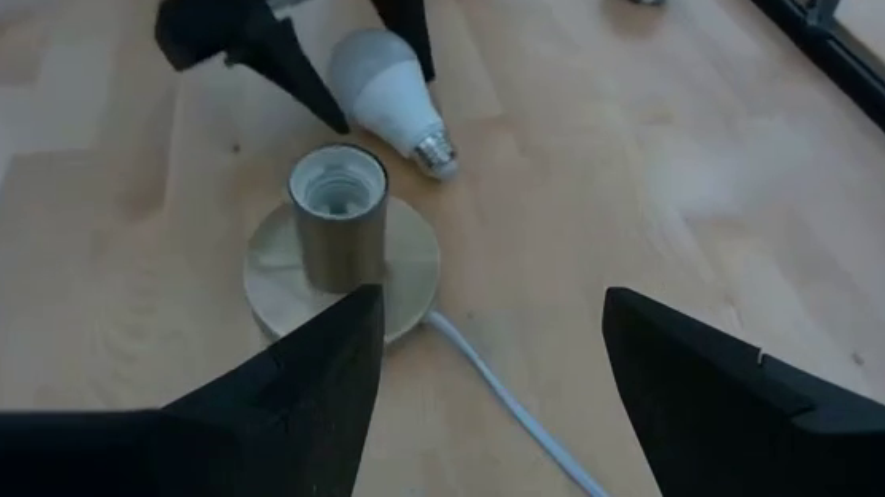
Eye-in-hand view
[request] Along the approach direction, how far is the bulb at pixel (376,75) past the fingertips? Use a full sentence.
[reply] Only counting the approach direction, the bulb at pixel (376,75) is forward of the fingertip plane by 8.2 in.
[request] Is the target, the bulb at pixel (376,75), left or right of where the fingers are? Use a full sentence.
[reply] With the gripper as reference, the bulb at pixel (376,75) sits to the left.
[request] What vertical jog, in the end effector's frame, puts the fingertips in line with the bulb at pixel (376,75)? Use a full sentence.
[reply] The up/down offset of the bulb at pixel (376,75) from the tool axis, in gripper coordinates, is 1.0 in up.
